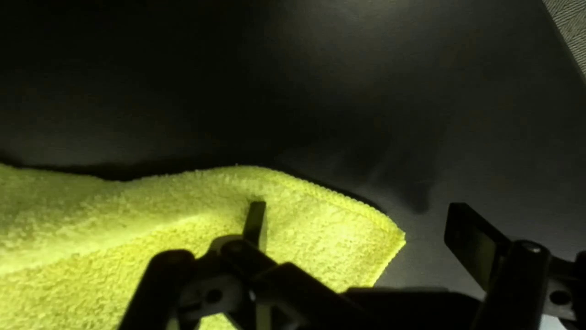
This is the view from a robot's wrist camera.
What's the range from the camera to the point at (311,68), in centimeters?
15.3 cm
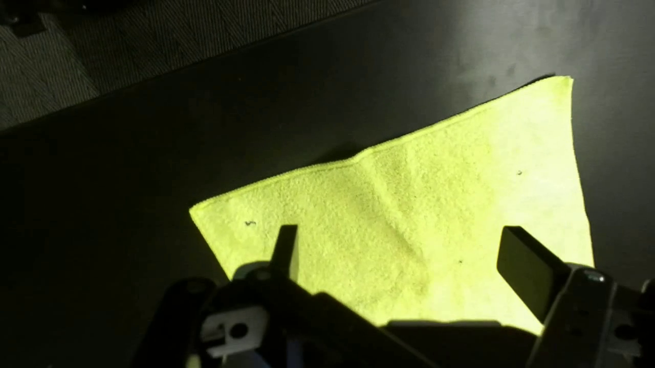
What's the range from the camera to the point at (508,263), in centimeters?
15.3 cm
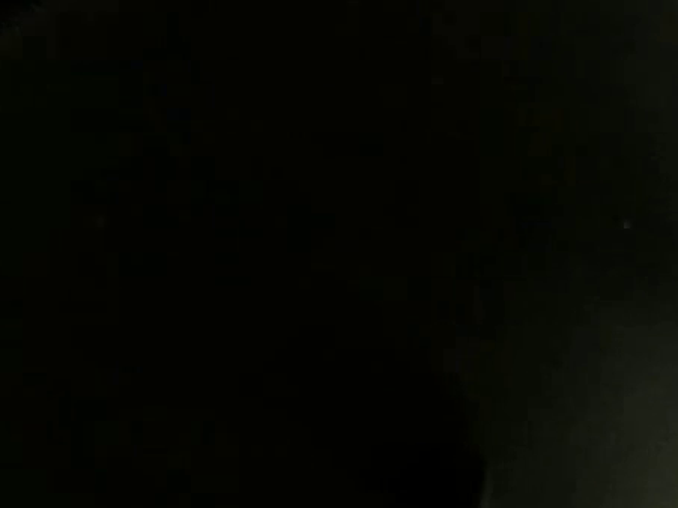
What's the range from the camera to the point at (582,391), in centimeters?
15.6 cm
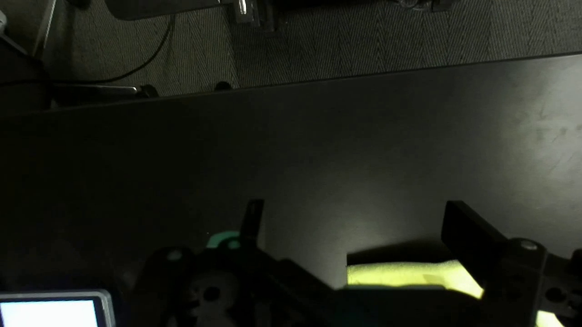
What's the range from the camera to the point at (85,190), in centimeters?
56.0 cm
